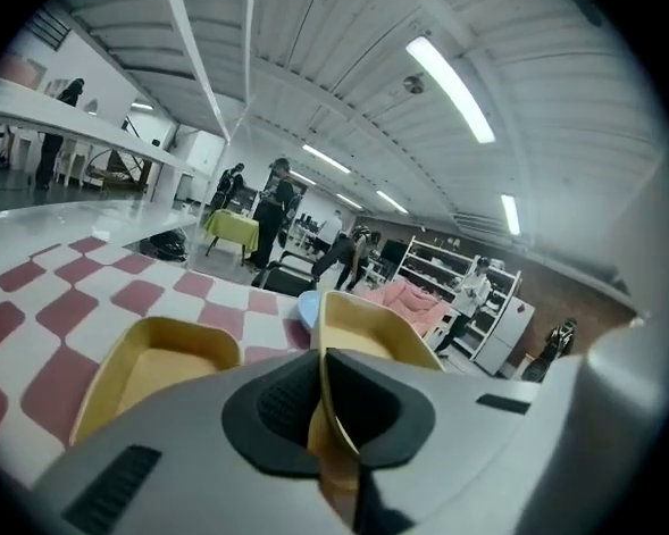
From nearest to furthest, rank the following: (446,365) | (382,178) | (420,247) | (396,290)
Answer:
(396,290)
(446,365)
(382,178)
(420,247)

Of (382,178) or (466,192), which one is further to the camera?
(382,178)

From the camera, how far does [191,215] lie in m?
1.27

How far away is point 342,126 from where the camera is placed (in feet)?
8.39

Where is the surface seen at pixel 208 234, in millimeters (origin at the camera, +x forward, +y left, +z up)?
(1893, 1648, 438)

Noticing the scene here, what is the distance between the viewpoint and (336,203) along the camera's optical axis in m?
5.40

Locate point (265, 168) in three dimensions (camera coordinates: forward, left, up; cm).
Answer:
(418.4, 190.8, 279.7)

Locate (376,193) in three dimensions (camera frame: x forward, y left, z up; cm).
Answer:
(499.4, -131.2, 226.9)

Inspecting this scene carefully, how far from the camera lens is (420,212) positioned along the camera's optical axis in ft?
15.77

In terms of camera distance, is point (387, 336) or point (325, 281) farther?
point (325, 281)

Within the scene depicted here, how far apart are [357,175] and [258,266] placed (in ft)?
12.39

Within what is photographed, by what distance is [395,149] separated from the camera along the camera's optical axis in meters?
2.56

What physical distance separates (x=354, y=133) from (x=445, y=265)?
12.000 feet

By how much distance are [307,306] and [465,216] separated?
4.64m

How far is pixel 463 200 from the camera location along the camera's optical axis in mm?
3125

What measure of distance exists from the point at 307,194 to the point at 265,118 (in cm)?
244.3

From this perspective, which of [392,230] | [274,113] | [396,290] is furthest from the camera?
[392,230]

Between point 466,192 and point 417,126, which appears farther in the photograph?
point 466,192

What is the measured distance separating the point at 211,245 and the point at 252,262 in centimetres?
65.0

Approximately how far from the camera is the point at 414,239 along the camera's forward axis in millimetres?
4867

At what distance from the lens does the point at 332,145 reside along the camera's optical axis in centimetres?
344.6

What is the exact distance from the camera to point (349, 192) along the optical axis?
204.19 inches

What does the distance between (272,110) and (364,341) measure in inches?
167.40
